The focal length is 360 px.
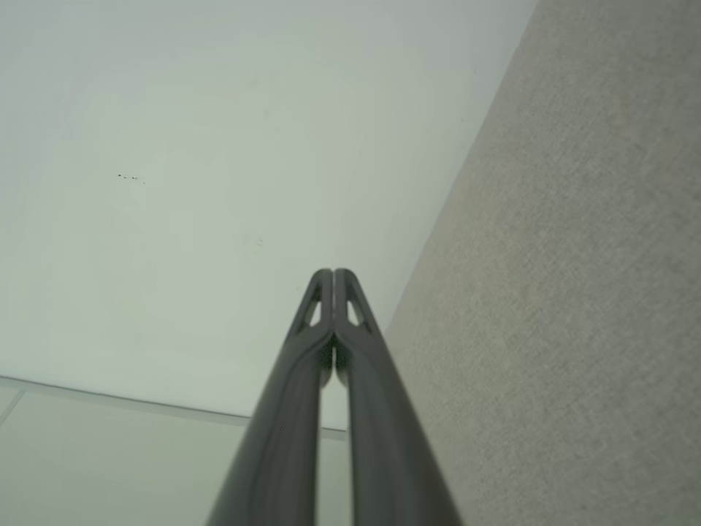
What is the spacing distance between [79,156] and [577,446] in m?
0.780

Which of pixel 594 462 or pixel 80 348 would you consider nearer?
pixel 594 462

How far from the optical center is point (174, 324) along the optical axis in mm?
833

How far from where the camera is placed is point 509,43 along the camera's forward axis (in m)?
0.490

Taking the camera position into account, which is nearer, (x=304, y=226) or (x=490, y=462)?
(x=490, y=462)

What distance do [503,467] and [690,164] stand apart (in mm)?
197

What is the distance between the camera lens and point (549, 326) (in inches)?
8.49

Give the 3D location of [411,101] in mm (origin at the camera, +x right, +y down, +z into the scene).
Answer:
(92, -244, 539)

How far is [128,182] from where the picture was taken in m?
0.625

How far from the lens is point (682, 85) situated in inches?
6.27

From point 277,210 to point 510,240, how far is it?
47.1cm

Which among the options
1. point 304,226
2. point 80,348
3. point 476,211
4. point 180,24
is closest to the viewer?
point 476,211

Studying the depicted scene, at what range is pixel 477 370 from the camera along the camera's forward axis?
0.921ft

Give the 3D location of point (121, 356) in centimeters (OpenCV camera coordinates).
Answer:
(-59.6, 24.3, 89.0)

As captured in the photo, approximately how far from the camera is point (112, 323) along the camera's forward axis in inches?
32.50

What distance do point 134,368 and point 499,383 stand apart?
976mm

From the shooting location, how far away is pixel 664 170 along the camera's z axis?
16.2 centimetres

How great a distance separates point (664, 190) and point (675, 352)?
0.071 m

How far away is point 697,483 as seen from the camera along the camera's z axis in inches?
5.15

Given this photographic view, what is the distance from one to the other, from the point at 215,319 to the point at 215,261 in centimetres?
17.0

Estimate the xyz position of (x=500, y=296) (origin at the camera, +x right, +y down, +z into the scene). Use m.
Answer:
(0.111, 0.025, 0.269)

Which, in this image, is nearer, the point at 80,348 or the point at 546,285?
the point at 546,285

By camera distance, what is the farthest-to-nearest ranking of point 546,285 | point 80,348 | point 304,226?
point 80,348 → point 304,226 → point 546,285
